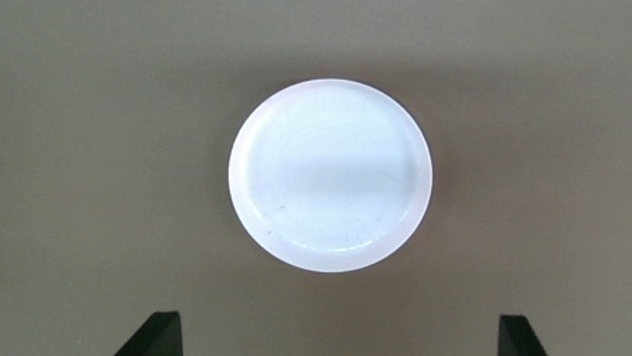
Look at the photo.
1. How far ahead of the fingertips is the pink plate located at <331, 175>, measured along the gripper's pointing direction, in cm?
34.3 cm.
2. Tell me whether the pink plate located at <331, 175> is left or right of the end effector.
Left.
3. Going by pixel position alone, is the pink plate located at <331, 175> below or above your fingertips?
Above.
